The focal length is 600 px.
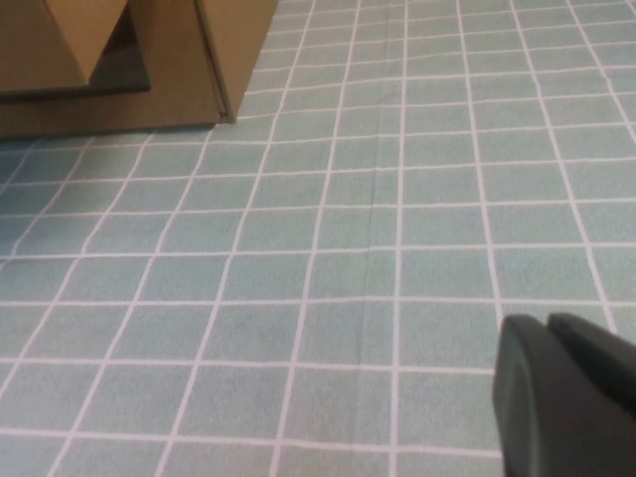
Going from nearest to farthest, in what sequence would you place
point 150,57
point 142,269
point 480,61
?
point 142,269 → point 150,57 → point 480,61

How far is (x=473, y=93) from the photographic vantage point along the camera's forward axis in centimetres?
43.1

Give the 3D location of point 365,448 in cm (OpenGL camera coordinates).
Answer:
(2.2, -8.1, -24.0)

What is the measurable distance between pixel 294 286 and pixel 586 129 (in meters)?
0.213

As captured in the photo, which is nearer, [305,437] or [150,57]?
[305,437]

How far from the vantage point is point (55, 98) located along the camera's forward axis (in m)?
0.451

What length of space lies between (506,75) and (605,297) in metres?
0.224

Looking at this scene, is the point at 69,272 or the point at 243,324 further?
the point at 69,272

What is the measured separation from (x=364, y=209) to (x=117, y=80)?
21.0 centimetres

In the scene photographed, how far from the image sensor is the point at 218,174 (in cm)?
40.3

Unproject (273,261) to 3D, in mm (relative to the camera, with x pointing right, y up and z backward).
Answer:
(-20, -9, -330)

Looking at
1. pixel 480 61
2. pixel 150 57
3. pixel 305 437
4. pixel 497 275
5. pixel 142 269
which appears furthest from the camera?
pixel 480 61

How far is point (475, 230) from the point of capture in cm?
32.5

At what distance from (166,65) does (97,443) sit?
263 millimetres

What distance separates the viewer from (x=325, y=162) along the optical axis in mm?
395

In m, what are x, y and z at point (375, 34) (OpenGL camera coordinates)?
(0.057, 0.186, -0.530)

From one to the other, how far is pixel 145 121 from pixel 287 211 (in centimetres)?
15.9

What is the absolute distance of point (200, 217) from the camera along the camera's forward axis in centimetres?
37.1

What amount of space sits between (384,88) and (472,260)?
0.196 meters

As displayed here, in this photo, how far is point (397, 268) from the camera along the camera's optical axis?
12.26 inches

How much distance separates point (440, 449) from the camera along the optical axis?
0.235 metres

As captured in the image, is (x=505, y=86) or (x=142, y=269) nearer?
(x=142, y=269)

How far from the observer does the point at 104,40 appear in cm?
27.6
